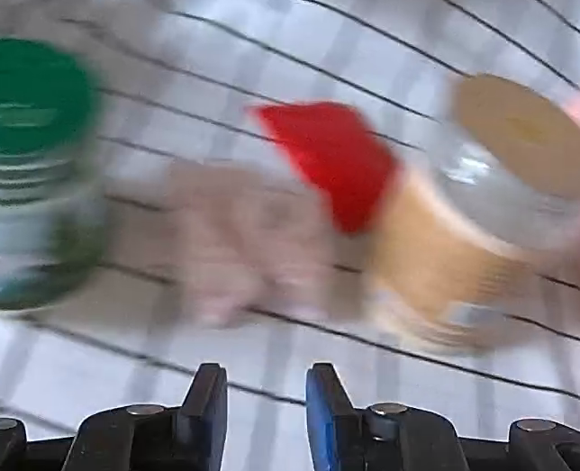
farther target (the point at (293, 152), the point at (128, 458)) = point at (293, 152)
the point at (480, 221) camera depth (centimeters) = 22.7
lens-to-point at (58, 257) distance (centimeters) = 20.7
